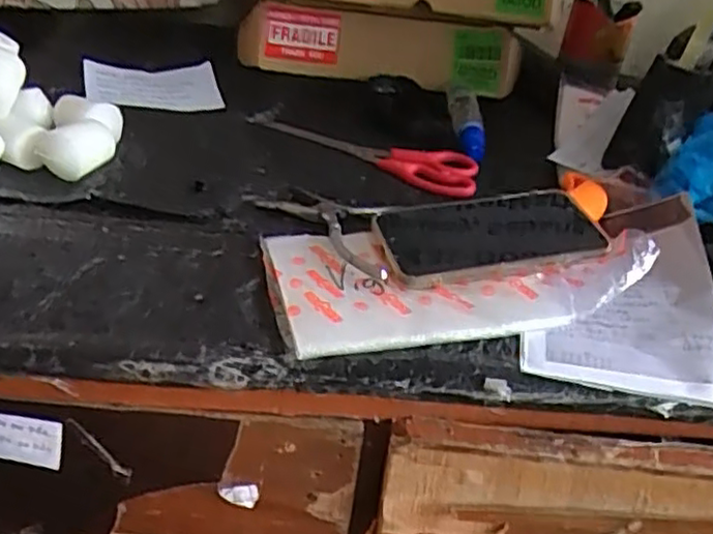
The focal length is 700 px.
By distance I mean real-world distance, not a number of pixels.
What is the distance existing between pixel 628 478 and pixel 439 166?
29.4 centimetres

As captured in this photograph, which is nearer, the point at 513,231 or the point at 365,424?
the point at 365,424

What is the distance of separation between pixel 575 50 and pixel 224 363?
1.949 feet

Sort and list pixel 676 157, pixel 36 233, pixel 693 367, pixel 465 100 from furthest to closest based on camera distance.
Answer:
pixel 465 100 > pixel 676 157 > pixel 36 233 > pixel 693 367

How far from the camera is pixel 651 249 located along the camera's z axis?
0.475 metres

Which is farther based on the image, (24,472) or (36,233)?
(36,233)

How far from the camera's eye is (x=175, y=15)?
0.752 metres

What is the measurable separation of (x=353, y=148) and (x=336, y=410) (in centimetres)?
28.1

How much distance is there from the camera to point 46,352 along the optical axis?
0.382m

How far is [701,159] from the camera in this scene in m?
0.559

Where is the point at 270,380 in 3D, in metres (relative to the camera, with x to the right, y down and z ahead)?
(-0.048, 0.064, 0.392)

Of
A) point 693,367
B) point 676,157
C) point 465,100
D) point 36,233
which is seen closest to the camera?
point 693,367

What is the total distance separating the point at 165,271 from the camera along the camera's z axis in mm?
455

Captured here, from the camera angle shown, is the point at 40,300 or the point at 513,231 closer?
the point at 40,300

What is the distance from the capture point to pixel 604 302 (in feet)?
1.498

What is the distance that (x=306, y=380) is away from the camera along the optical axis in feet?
1.285

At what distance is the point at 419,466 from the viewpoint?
0.409m

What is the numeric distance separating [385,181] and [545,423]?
0.243 meters

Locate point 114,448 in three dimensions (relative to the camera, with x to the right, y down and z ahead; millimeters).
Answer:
(-145, 109, 417)

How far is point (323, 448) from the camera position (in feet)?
1.365

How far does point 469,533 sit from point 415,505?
3.9cm

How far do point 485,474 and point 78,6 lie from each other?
62.0 cm

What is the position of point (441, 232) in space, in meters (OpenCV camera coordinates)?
(0.059, -0.024, 0.485)
